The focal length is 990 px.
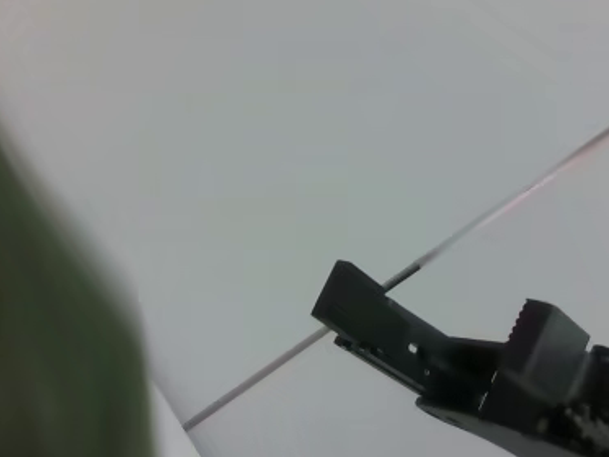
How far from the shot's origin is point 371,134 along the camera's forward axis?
0.738m

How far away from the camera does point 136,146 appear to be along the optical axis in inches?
30.37

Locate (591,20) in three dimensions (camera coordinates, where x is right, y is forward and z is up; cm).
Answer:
(19.9, 72.5, 14.4)

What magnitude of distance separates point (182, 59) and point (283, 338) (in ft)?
0.766

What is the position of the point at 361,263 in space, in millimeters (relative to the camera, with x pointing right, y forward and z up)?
(41, 721, -25)

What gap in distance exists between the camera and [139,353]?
0.733 meters

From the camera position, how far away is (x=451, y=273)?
0.708 metres

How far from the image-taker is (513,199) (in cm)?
71.0

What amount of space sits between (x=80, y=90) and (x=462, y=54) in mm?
296

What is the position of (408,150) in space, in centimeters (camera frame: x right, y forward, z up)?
(7.5, 73.1, 5.6)

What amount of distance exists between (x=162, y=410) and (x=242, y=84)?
255 mm

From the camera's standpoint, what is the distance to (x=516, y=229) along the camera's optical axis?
2.314 feet

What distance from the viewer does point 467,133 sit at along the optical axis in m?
0.725

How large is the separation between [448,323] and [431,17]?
0.740 ft

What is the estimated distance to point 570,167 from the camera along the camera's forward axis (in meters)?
0.707

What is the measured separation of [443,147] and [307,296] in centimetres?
14.4

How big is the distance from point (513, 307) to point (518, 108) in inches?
5.57

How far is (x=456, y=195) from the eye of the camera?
718 mm
